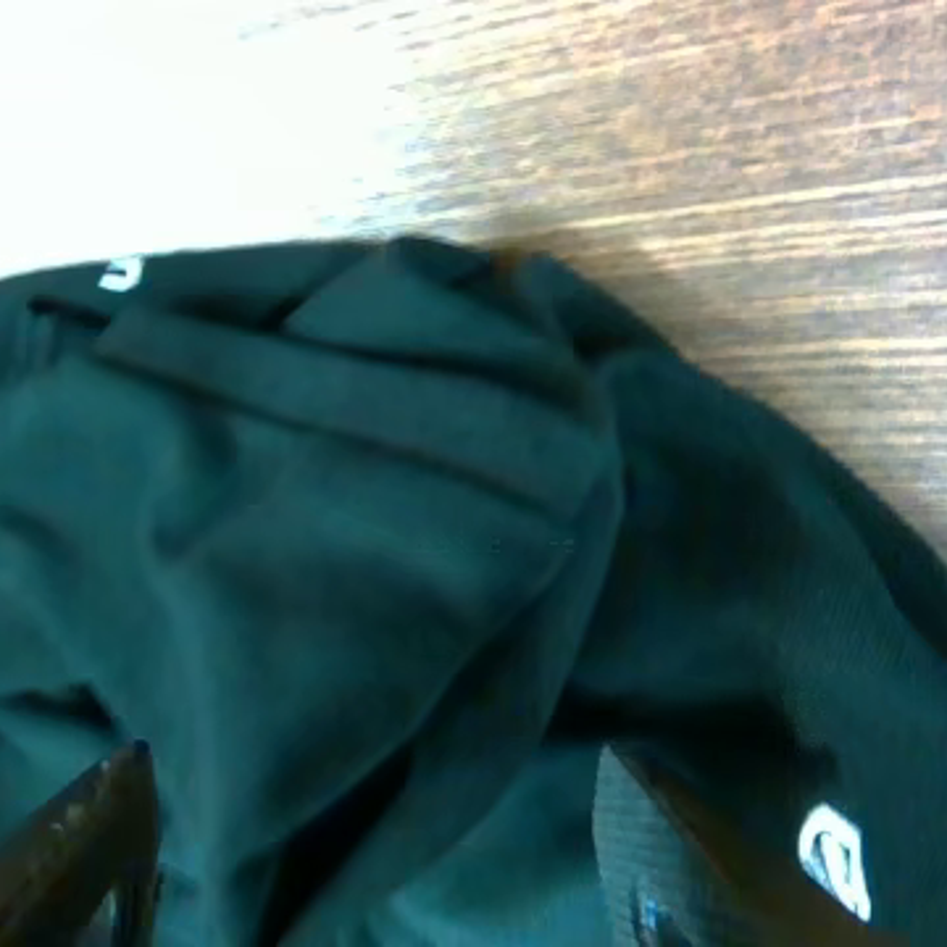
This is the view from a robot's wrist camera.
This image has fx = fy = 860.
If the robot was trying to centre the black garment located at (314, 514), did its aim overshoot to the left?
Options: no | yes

no

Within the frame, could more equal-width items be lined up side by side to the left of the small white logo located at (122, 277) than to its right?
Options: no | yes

no

